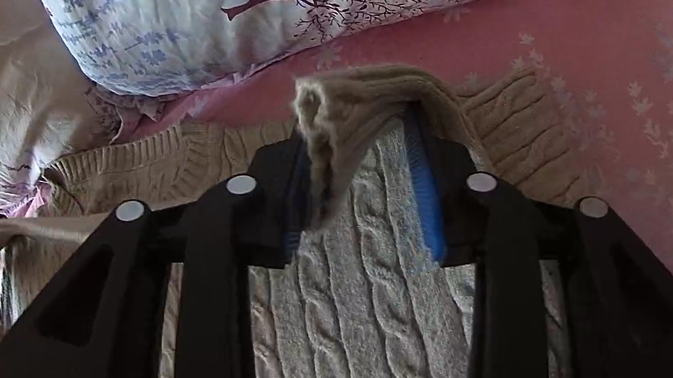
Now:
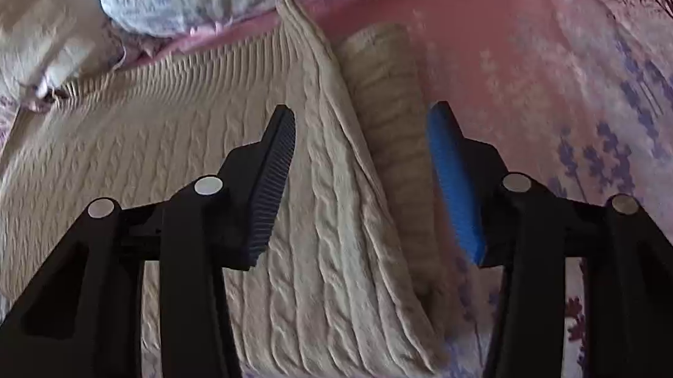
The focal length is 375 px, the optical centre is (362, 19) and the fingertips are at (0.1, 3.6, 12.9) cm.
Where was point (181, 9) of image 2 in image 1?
[184, 67]
